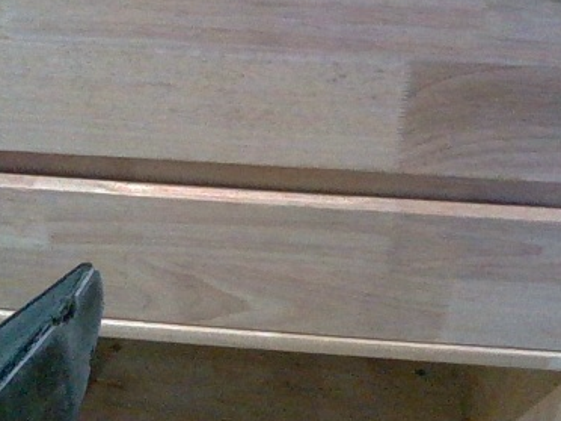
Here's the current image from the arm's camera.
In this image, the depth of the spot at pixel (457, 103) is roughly 36.3 centimetres.
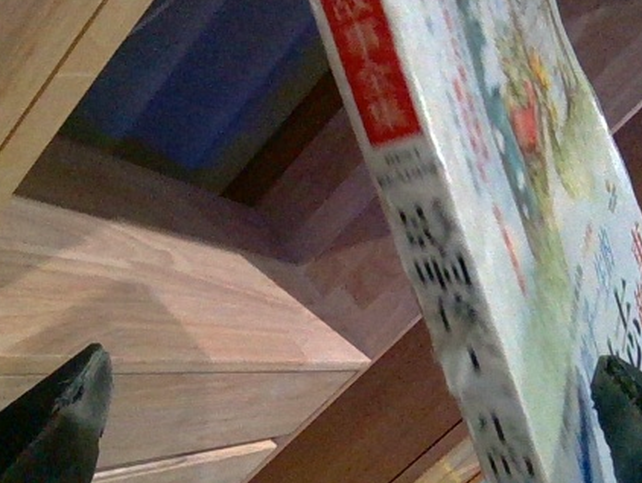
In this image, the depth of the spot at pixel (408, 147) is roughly 7.7 centimetres.
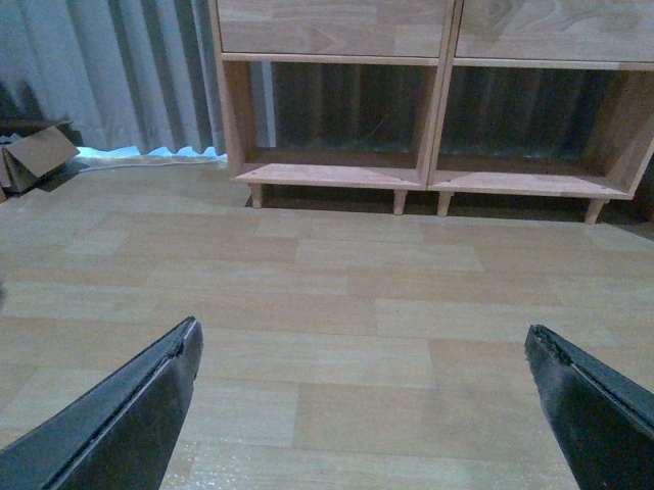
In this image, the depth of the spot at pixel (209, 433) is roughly 64.6 centimetres.
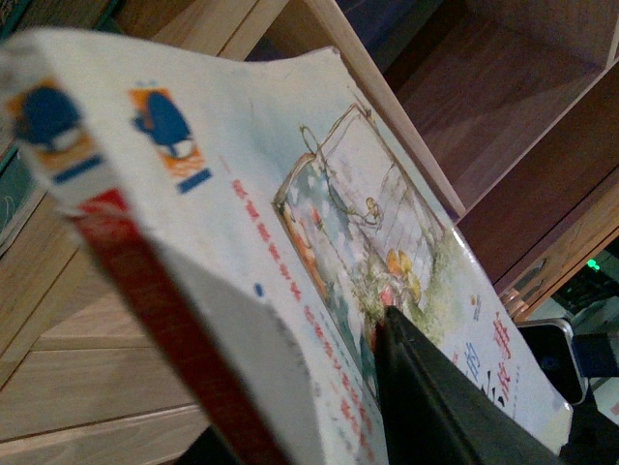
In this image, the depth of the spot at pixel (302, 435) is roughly 6.2 centimetres.
